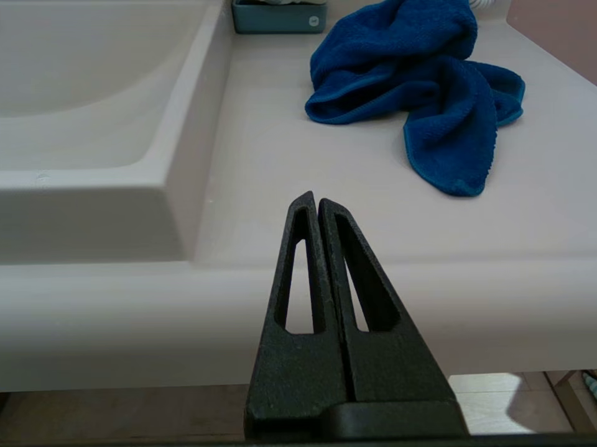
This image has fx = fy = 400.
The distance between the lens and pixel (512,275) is 0.221m.
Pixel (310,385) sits 0.072m from the camera.
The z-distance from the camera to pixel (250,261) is 0.234m.
